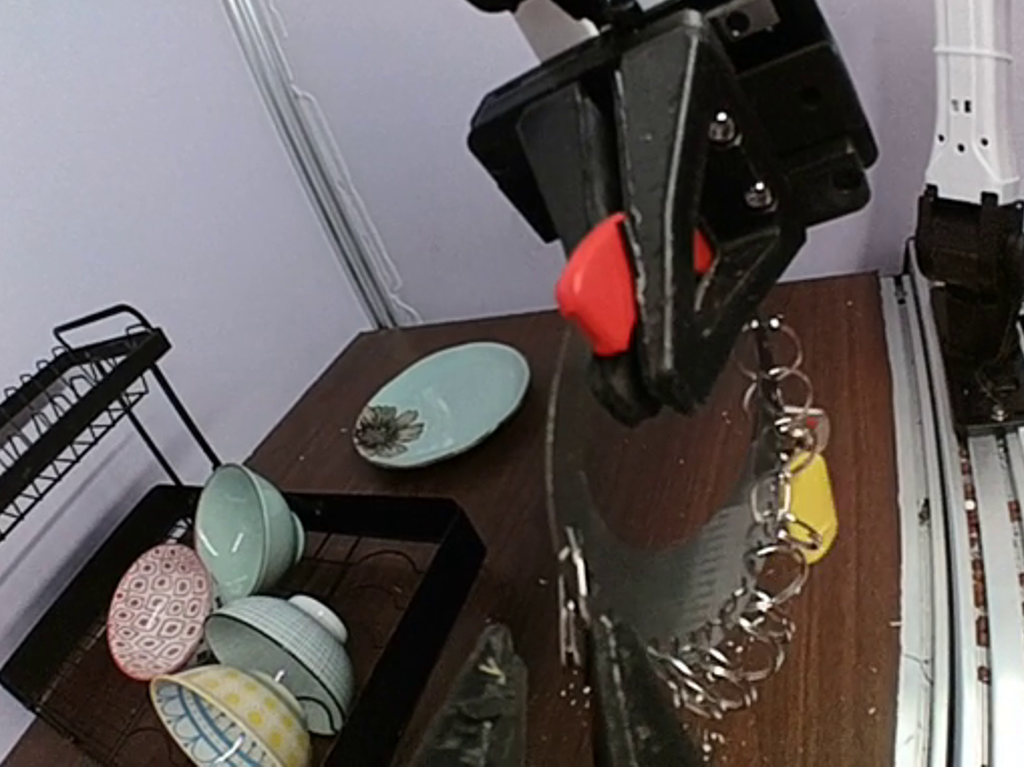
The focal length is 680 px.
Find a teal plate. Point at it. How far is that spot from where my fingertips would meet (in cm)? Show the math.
Where the fingertips would meet: pixel (559, 650), depth ≈ 9.3 cm
Teal plate: pixel (459, 393), depth ≈ 70.9 cm
Ahead = object depth - fingertip depth = 70.9 - 9.3 = 61.6 cm
Right of the fingertips ≈ -10.0 cm
Down from the fingertips ≈ 4.2 cm
Straight-line distance = sqrt(ahead^2 + right^2 + down^2) = sqrt(61.6^2 + (-10.0)^2 + 4.2^2) = 62.5 cm
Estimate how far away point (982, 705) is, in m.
0.266
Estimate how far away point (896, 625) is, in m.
0.331
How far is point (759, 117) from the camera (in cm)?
15.6
